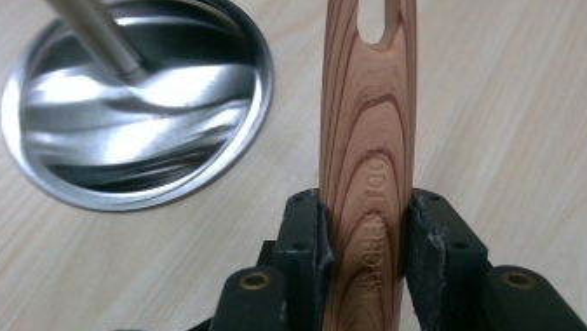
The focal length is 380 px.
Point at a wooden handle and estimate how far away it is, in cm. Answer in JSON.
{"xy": [368, 141], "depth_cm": 8.9}
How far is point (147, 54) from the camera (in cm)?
21.1
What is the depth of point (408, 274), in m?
0.10
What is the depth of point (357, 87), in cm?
8.6
